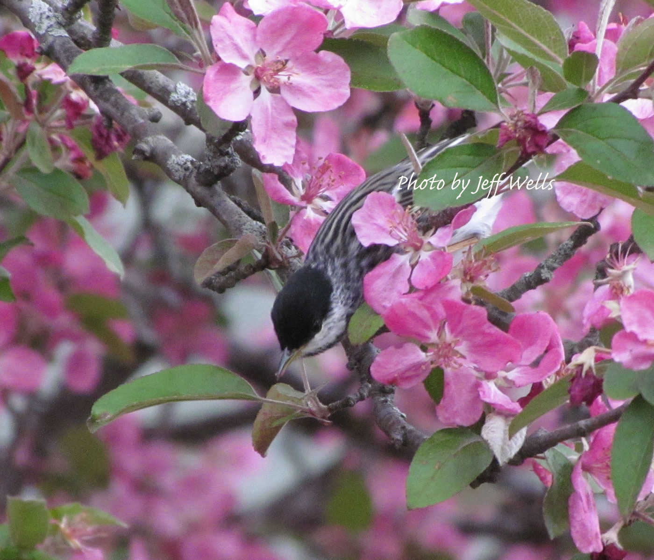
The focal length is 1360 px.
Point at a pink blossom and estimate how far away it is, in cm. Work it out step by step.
Position in the image: (446, 351)
Opposite edges: (384, 321), (514, 412)
Size in pixels = sqrt((514 - 384)^2 + (412 - 321)^2) = 159 px
Physical size: about 4.0 cm
Distance = focal length * physical size / size in pixels = 1360 * 4.0 / 159 = 34.2 cm
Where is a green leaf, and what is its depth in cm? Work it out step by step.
Position in the image: (170, 391)
Opposite edges: (93, 405), (242, 378)
Size in pixels = sqrt((242 - 93)^2 + (405 - 378)^2) = 151 px
Physical size: about 3.9 cm
Distance = focal length * physical size / size in pixels = 1360 * 3.9 / 151 = 35.1 cm
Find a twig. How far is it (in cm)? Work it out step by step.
Position in the image: (565, 434)
Opposite edges: (508, 461), (628, 405)
Size in pixels = sqrt((628 - 508)^2 + (461 - 405)^2) = 132 px
Physical size: about 3.3 cm
Distance = focal length * physical size / size in pixels = 1360 * 3.3 / 132 = 34.0 cm
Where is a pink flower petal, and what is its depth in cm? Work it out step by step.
Position in the image: (584, 514)
Opposite edges: (577, 463), (589, 551)
Size in pixels = sqrt((589 - 577)^2 + (551 - 463)^2) = 89 px
Physical size: about 2.3 cm
Distance = focal length * physical size / size in pixels = 1360 * 2.3 / 89 = 35.1 cm
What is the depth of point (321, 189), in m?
0.41
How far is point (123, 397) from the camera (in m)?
0.34
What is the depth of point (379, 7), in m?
0.36
